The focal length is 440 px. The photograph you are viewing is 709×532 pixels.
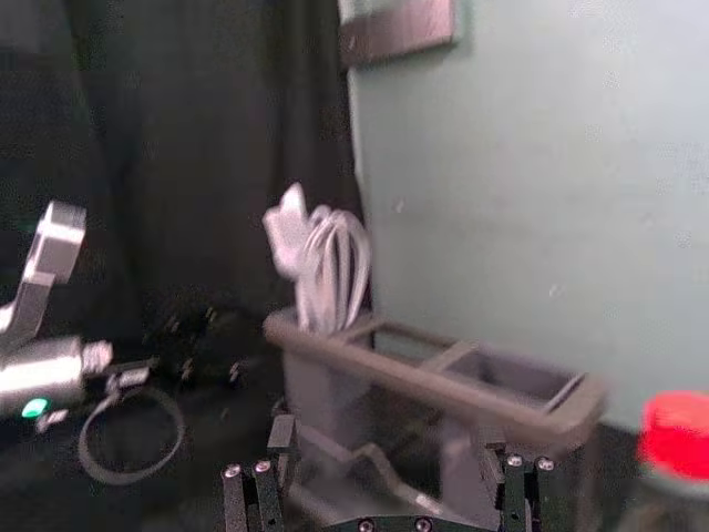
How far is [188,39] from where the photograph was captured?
2.542 feet

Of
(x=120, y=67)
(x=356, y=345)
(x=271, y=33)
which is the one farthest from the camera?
(x=271, y=33)

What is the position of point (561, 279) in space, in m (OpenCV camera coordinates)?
(0.354, 0.022, 0.742)

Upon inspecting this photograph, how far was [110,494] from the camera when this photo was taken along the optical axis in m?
0.39

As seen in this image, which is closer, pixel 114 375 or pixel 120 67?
pixel 114 375

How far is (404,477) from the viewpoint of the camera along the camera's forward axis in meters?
0.40

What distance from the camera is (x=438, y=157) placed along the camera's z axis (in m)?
0.85

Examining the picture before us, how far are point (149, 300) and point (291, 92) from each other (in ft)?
1.65

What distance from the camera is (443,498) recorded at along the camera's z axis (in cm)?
26.2

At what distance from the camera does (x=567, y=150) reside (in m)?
0.69

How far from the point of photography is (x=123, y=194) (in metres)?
0.78

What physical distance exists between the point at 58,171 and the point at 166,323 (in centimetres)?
43.2

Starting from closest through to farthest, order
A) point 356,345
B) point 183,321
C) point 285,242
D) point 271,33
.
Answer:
point 356,345
point 285,242
point 183,321
point 271,33

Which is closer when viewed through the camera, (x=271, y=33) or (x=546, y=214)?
(x=546, y=214)

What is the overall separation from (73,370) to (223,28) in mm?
688

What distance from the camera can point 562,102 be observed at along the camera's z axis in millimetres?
682

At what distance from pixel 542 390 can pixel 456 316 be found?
0.66 metres

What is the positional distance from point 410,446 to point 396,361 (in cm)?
21.2

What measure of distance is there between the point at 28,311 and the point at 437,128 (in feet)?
2.35

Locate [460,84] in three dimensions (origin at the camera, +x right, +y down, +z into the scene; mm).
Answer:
(192, -329, 785)

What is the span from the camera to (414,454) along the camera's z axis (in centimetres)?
42.1

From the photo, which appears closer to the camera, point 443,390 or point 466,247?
point 443,390

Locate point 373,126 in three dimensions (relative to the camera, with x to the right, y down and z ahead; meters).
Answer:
(0.043, -0.299, 0.931)
